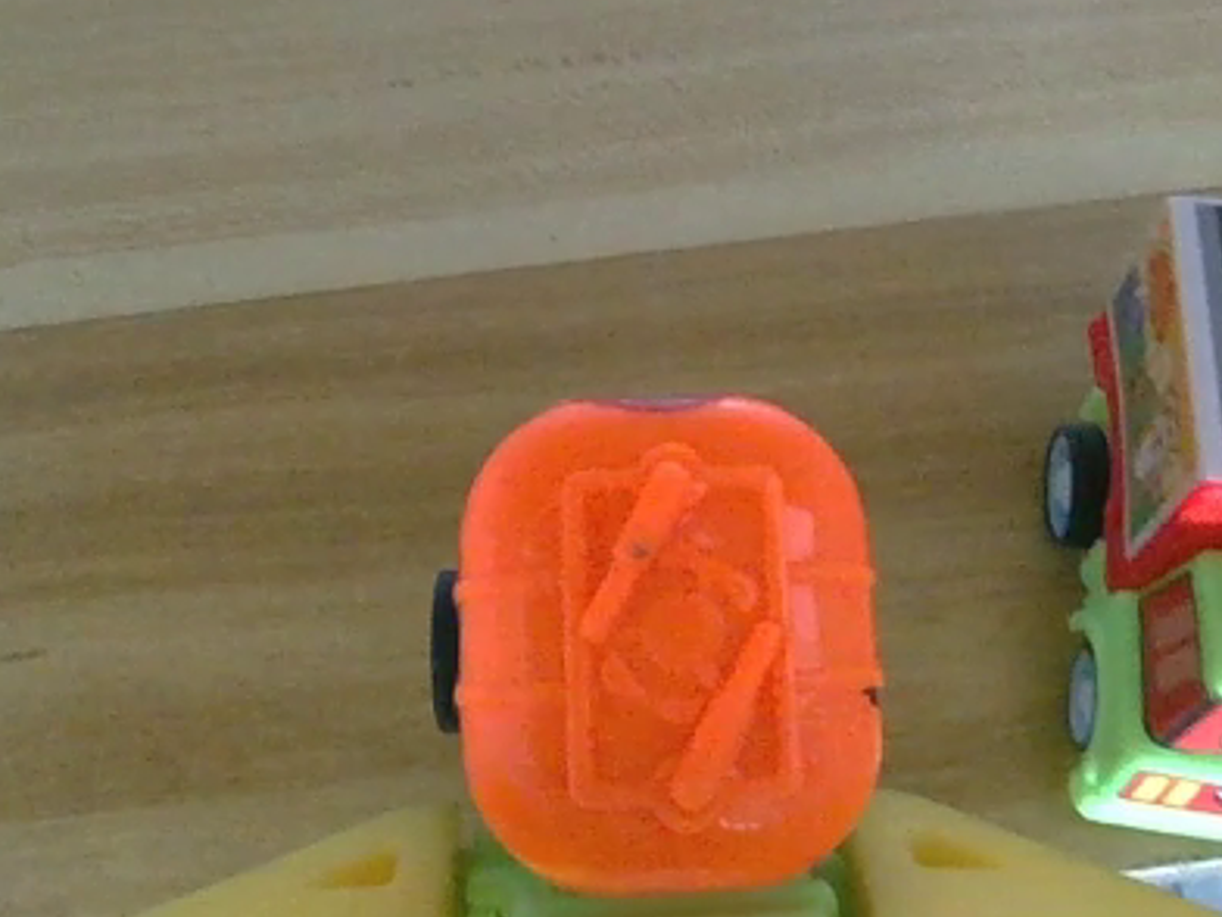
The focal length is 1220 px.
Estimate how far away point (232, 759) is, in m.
0.123
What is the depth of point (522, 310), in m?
0.149
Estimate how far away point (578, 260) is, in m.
0.152
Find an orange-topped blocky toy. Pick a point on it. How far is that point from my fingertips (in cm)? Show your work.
Where the fingertips would meet: at (650, 861), depth: about 9.3 cm
Orange-topped blocky toy: at (671, 672), depth: about 7.1 cm
Ahead = object depth - fingertip depth = 7.1 - 9.3 = -2.2 cm
Right of the fingertips: about 0.1 cm
Down from the fingertips: about -2.0 cm
Distance = sqrt(ahead^2 + right^2 + down^2) = sqrt((-2.2)^2 + 0.1^2 + (-2.0)^2) = 3.0 cm
